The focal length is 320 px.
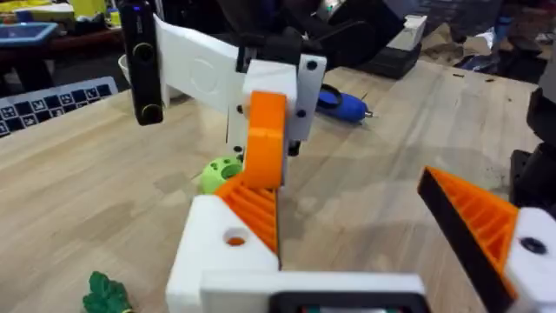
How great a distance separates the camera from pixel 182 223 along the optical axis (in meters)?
0.376

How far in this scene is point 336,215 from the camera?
0.396 meters

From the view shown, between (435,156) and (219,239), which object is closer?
(219,239)

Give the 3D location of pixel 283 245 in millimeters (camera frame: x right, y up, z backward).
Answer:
(9, -96, -355)

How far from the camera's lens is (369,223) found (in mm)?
387

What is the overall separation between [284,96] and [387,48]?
70.0cm

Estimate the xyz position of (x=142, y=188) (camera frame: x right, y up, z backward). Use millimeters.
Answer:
(-178, -38, -423)

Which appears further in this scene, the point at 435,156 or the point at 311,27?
the point at 435,156

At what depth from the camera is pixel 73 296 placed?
29.8 centimetres

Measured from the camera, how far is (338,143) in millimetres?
529

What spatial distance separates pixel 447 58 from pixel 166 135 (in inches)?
35.86

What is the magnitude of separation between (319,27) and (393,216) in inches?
9.58

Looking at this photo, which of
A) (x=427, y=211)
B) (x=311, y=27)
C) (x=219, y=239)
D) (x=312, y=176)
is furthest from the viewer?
(x=312, y=176)

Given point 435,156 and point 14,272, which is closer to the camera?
point 14,272

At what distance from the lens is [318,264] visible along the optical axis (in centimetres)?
33.7

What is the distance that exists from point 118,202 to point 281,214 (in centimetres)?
20.6

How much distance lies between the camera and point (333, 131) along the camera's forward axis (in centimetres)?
55.7

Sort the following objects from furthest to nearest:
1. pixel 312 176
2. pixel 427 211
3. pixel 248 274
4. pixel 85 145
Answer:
pixel 85 145
pixel 312 176
pixel 427 211
pixel 248 274

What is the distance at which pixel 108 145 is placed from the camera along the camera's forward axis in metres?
0.500

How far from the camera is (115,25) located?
4.752ft

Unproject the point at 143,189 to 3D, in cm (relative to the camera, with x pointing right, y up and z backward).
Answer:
(-17.5, -4.0, -41.9)

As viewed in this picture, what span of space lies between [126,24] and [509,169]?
550 millimetres

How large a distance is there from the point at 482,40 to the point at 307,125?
3.467 feet
